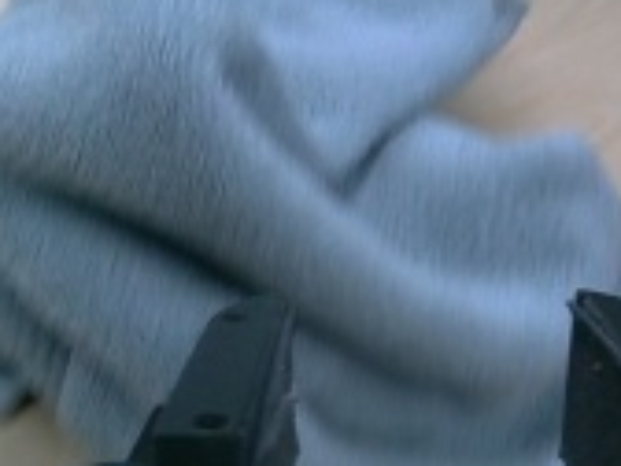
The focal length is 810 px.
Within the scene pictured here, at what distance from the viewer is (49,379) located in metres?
0.182

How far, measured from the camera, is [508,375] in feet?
0.564

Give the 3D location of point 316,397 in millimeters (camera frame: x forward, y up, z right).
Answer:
(169, -35, 1)

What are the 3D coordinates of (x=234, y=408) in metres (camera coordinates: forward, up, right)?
(0.076, -0.017, -0.007)

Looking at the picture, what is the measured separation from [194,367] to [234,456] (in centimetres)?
1.5

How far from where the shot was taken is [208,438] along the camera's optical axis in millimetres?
72

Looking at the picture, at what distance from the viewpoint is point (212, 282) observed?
6.46 inches

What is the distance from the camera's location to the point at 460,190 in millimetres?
184

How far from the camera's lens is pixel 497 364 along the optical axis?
170mm

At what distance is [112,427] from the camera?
172 mm

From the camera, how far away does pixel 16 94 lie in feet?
0.496

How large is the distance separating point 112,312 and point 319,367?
44mm

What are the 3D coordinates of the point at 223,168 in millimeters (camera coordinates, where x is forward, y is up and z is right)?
(151, 12, -16)

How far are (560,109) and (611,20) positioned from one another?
10.5 cm

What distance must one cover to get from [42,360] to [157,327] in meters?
0.040

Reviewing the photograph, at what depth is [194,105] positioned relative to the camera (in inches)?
5.83

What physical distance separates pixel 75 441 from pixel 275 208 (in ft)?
0.295

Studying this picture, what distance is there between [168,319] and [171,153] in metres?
0.033
